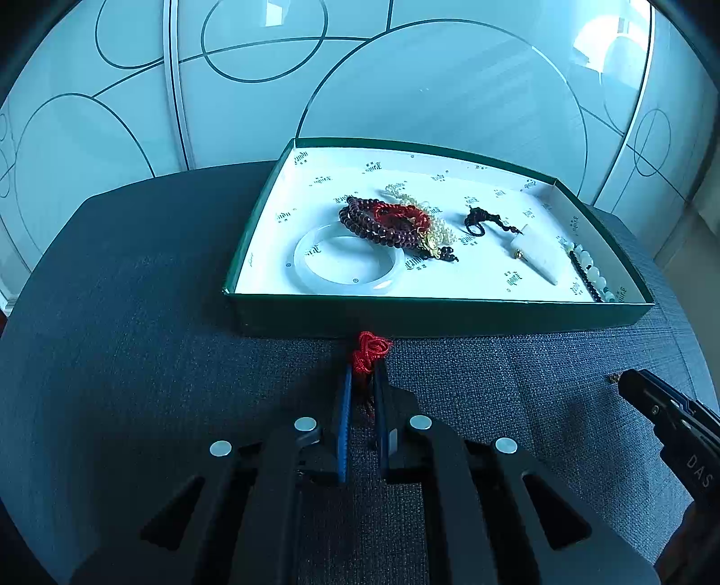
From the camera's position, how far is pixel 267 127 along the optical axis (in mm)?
283

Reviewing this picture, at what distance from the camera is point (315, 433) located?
0.074 metres

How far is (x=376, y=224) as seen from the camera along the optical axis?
0.169 metres

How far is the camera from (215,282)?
161mm

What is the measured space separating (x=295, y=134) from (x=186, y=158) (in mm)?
162

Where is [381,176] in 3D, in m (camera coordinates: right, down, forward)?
(0.019, -0.128, 0.263)

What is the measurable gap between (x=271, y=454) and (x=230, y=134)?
14.48 inches

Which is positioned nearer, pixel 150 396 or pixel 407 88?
pixel 150 396

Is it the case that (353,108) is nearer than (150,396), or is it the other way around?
(150,396)

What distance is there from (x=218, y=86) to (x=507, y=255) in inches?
14.59

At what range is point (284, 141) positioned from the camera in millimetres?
302

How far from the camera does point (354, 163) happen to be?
0.264 metres

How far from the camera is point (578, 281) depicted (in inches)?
7.65

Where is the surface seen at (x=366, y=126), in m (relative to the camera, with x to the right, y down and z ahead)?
(0.005, -0.220, 0.298)

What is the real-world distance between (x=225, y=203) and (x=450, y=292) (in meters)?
0.206

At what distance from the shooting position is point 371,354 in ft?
0.403
